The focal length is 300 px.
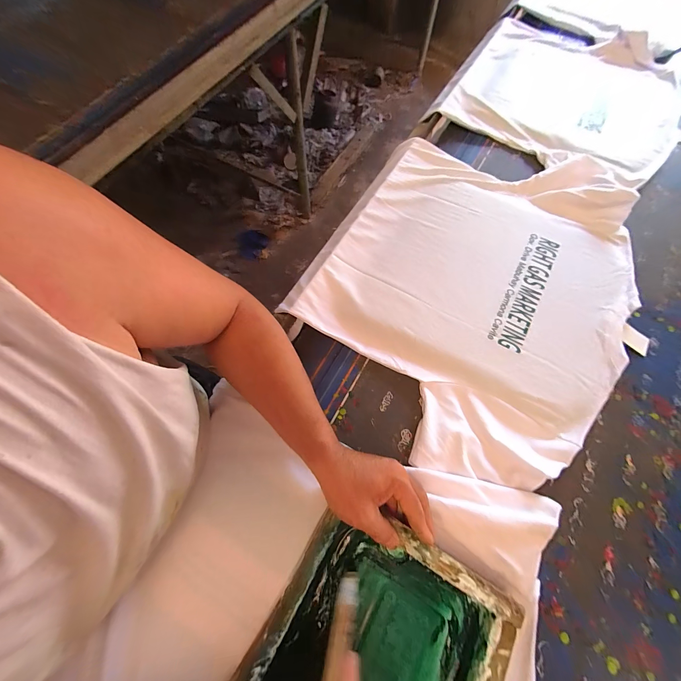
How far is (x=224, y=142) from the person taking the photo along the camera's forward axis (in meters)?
1.972

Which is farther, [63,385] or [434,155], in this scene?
[434,155]

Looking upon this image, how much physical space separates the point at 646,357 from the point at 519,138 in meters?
0.543

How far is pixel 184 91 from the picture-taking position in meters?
0.747

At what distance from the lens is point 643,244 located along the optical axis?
1.940 feet

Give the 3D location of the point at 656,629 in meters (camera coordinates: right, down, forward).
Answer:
(0.390, 0.357, 0.372)

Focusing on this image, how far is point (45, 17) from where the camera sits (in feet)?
2.941

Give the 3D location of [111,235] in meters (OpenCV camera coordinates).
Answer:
(-0.161, -0.074, 0.211)

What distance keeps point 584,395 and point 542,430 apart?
0.089 metres

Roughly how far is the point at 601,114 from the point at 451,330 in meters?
0.709

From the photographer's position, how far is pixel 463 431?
1.472 ft

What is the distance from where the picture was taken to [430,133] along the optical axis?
72.6 centimetres

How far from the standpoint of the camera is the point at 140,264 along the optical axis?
9.40 inches

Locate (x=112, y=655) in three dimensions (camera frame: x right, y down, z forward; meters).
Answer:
(-0.254, 0.351, 0.335)

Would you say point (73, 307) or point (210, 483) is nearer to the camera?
point (73, 307)

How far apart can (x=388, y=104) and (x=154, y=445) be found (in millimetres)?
2817

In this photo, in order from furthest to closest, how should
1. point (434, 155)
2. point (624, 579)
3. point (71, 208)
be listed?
point (434, 155) > point (624, 579) > point (71, 208)

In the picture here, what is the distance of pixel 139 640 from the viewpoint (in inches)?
13.56

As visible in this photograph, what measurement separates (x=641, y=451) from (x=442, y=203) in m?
0.533

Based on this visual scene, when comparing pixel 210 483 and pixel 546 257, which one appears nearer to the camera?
pixel 210 483

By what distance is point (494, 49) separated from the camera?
0.816m

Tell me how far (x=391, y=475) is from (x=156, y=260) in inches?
12.66

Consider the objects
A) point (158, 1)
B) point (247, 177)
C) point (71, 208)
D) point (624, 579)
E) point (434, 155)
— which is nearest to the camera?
point (71, 208)
